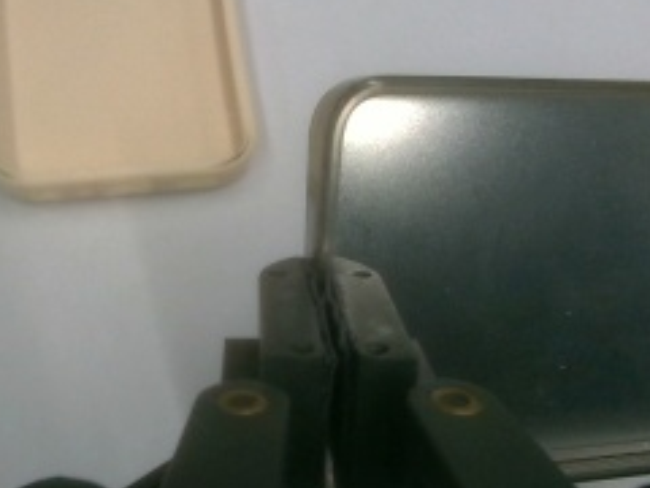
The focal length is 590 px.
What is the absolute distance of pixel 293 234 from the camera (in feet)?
0.60

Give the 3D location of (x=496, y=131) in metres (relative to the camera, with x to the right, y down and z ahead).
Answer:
(0.037, -0.025, 0.136)

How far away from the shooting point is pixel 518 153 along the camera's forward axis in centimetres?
13.9

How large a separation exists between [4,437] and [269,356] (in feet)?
0.36

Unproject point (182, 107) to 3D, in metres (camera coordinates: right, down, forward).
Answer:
(-0.046, -0.044, 0.186)

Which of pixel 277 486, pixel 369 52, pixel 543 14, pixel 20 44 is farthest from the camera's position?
pixel 543 14

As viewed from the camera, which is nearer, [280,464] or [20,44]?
[280,464]

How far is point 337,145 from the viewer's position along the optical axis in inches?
4.89

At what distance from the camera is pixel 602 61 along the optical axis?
0.24 metres

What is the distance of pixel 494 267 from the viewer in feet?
0.47

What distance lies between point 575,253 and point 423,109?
0.180ft

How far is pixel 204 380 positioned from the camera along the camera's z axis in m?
0.16

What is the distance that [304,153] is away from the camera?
0.631 ft

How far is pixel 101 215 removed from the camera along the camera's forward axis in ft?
0.56

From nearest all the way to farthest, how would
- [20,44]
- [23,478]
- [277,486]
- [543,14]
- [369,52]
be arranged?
[277,486] < [23,478] < [20,44] < [369,52] < [543,14]

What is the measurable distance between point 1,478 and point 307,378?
11.2 cm

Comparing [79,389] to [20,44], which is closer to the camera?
[79,389]

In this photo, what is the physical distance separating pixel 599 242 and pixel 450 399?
0.309 feet

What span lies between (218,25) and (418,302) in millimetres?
121

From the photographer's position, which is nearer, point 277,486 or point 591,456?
point 277,486

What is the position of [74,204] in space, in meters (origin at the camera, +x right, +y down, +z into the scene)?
(-0.075, -0.012, 0.169)

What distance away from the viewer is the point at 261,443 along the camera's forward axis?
6.3 cm

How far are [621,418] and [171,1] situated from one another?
0.611 feet
